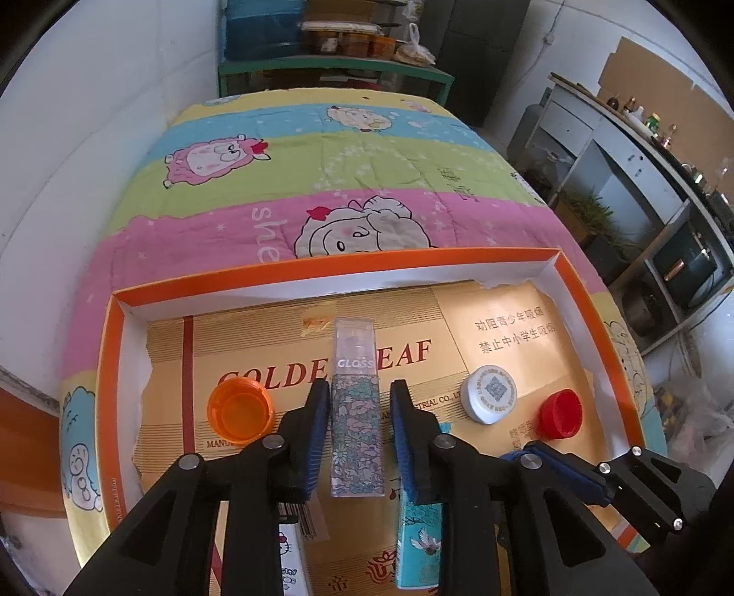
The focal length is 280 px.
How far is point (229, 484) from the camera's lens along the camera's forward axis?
0.064 metres

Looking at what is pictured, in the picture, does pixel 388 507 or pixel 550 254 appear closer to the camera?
pixel 388 507

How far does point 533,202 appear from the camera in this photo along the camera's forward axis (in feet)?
0.929

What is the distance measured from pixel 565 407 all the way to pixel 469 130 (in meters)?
0.450

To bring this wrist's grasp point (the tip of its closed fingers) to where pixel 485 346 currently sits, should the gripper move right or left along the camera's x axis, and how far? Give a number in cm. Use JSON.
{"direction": "right", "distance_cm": 7.5}

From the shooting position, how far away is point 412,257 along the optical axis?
0.151 m

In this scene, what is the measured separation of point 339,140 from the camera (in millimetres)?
271

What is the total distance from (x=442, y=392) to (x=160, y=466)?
0.148 meters

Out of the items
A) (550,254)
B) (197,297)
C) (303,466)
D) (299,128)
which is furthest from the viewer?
(299,128)

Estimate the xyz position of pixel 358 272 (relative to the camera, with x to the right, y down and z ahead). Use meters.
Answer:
(-0.002, -0.022, 0.149)

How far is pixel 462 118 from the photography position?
67.47 inches

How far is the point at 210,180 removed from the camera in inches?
8.26

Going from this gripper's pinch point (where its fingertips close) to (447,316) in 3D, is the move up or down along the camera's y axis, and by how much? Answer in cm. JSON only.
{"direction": "up", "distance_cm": 3.3}

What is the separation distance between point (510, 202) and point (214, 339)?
307mm

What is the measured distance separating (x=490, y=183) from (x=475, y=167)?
1.32 inches

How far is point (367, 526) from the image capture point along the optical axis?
10.0 cm

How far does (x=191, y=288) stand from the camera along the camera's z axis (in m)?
0.123

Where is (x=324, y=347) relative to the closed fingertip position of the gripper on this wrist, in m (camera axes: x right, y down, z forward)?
(-0.019, -0.018, 0.013)

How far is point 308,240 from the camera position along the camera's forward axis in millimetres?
182

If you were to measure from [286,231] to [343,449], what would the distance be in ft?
0.480

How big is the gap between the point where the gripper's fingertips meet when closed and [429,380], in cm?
3.7

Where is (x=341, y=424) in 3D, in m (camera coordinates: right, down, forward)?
(-0.008, 0.043, 0.104)

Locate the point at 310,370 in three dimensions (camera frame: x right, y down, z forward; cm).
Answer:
(-2.5, 2.8, 13.6)

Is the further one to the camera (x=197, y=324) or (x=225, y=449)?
(x=197, y=324)

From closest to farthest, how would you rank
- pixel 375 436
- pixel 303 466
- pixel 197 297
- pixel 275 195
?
1. pixel 303 466
2. pixel 375 436
3. pixel 197 297
4. pixel 275 195

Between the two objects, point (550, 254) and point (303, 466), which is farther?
point (550, 254)

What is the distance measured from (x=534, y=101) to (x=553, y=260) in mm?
2126
